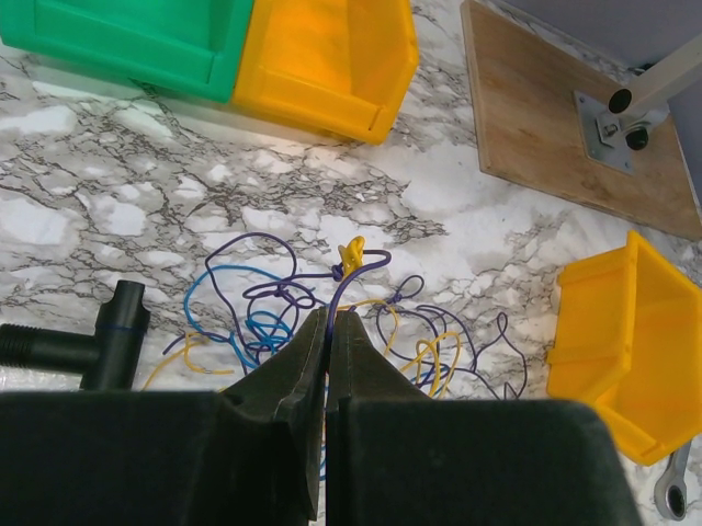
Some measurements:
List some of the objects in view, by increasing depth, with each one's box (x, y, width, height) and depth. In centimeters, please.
black plastic pipe fitting: [0, 281, 150, 109]; 21.4 cm
green plastic bin: [0, 0, 254, 102]; 25.8 cm
blue string: [183, 264, 110, 105]; 28.2 cm
yellow string: [400, 332, 61, 66]; 34.0 cm
yellow plastic bin: [547, 232, 155, 233]; 34.3 cm
yellow plastic bin: [234, 0, 185, 144]; 37.5 cm
metal wrench: [654, 442, 37, 79]; 43.3 cm
wooden board: [462, 0, 240, 240]; 49.2 cm

